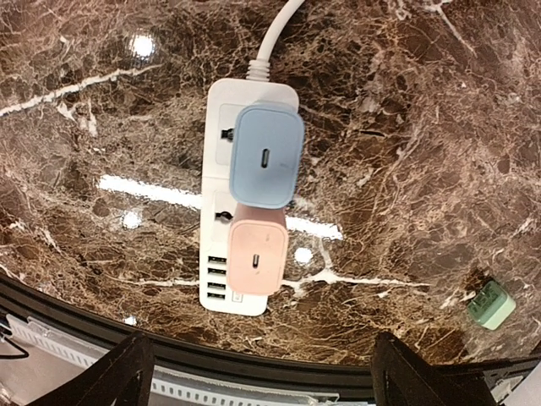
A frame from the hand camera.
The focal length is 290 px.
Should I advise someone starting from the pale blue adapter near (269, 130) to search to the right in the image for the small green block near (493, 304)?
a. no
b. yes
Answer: b
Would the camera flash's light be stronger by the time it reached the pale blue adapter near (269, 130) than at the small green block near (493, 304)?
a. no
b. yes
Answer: b
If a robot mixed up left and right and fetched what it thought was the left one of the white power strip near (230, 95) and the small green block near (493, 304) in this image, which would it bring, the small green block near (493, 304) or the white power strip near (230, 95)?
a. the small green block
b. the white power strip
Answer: a
